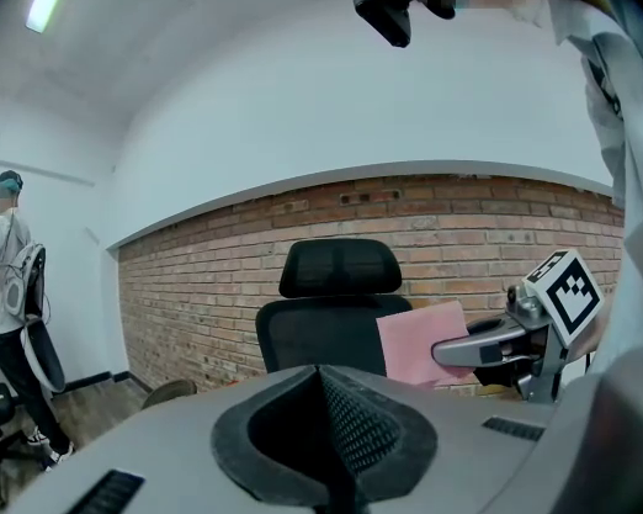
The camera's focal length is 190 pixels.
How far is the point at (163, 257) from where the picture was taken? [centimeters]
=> It's 109.3 cm away.
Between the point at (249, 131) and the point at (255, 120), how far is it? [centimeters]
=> I get 6.3 cm.
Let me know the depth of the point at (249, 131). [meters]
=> Looks like 0.746 m.
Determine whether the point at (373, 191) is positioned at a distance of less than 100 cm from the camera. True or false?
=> True.
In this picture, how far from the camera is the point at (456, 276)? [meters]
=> I'd say 0.588 m.
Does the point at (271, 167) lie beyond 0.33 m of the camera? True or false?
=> True.
